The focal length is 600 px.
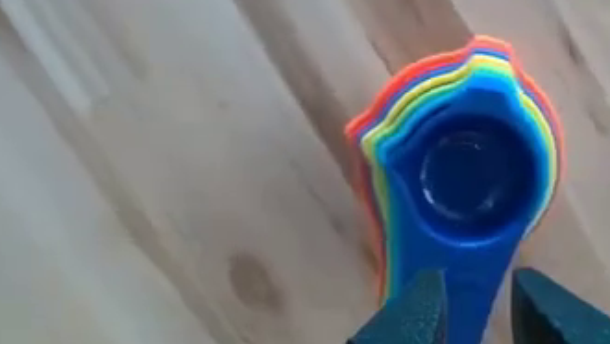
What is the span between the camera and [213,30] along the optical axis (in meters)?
0.292

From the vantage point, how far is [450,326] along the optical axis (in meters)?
0.225

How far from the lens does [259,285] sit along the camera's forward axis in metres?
0.298

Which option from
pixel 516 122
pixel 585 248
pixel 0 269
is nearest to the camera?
pixel 516 122

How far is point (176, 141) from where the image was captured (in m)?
0.296

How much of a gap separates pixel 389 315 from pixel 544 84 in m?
0.235

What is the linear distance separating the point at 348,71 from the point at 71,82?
0.125 meters

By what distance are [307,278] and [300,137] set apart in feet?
0.223

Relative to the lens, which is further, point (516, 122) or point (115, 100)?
point (115, 100)

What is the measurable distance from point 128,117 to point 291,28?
0.085 metres

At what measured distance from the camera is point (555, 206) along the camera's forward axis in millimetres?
284

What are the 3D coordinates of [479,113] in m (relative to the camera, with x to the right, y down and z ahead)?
(0.064, -0.022, 0.214)

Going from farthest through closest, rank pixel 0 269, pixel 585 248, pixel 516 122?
pixel 0 269, pixel 585 248, pixel 516 122

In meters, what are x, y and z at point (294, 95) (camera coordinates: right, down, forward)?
(-0.003, -0.036, 0.291)

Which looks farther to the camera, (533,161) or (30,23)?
(30,23)

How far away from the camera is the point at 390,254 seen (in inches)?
8.92

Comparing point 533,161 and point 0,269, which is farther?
point 0,269

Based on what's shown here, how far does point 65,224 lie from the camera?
0.302m

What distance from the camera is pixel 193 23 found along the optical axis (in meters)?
0.292

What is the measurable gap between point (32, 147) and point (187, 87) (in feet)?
0.243

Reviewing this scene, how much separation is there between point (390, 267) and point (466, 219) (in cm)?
3.5

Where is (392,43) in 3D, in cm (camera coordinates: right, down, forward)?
(4.3, -6.1, 28.6)

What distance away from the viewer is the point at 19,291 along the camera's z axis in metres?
0.306
